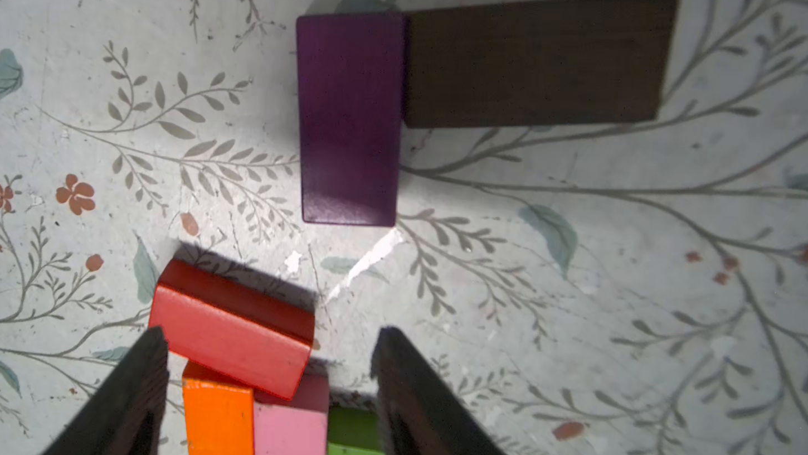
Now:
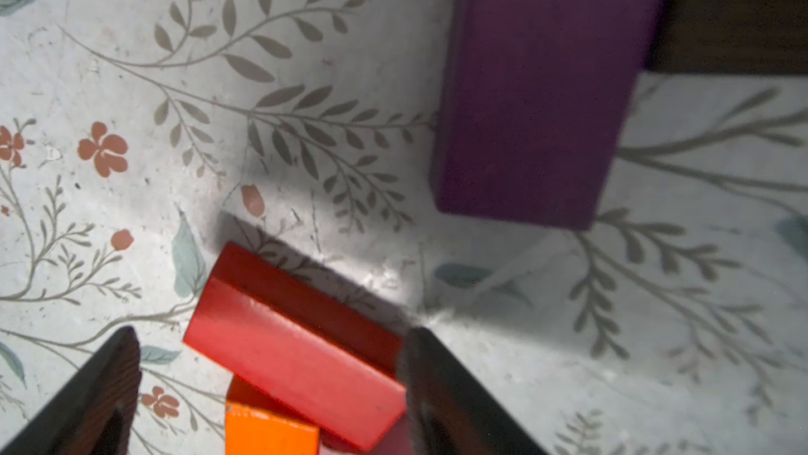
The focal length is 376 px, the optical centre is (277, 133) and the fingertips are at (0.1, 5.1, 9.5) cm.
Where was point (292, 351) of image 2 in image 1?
[224, 332]
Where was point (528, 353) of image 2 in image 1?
[392, 317]
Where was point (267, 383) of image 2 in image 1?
[211, 360]
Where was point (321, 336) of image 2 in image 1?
[248, 319]
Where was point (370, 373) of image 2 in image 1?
[283, 339]
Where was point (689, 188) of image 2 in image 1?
[464, 192]
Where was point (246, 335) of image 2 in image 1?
[192, 327]
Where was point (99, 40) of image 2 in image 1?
[68, 115]
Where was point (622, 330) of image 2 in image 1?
[447, 293]
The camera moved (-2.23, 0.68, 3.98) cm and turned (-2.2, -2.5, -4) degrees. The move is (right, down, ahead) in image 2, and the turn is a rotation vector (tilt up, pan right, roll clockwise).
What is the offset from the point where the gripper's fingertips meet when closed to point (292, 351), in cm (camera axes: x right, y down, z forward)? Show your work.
Same point in image 1: (224, 332)
Lens distortion: small
Without the rotation = (224, 332) rotated by (2.2, 2.5, 4) degrees = (229, 309)
Parallax in x = 229 - 292 = -63 px
Pixels from centre = 229 - 277 = -48 px
Depth = (focal length * move right - pixels from centre * move ahead) / parallax = (376 * (-2.23) - (-48) * 3.98) / (-63) = (-838.48 - (-191.04)) / (-63) = -647.44 / (-63) = 10.3 cm
Right of the camera: about 0.4 cm
Down from the camera: about 5.6 cm
From the fingertips = (right, down, depth) - fingertips = (0.4, 5.6, 10.3) - (0.1, 5.1, 9.5) = (0.3, 0.5, 0.8) cm
Is that point where the fingertips would close? yes
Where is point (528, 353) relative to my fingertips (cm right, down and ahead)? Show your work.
Same point in image 1: (392, 317)
Lens distortion: small
Without the rotation = (392, 317) rotated by (2.2, 2.5, 4) degrees = (395, 310)
Parallax in x = 395 - 528 = -133 px
Pixels from centre = 395 - 277 = 118 px
Depth = (focal length * move right - pixels from centre * move ahead) / parallax = (376 * (-2.23) - 118 * 3.98) / (-133) = (-838.48 - 469.64) / (-133) = -1308.12 / (-133) = 9.8 cm
Right of the camera: about 6.6 cm
Down from the camera: about 5.4 cm
From the fingertips = (right, down, depth) - fingertips = (6.6, 5.4, 9.8) - (0.1, 5.1, 9.5) = (6.5, 0.3, 0.3) cm
Is that point where the fingertips would close? no
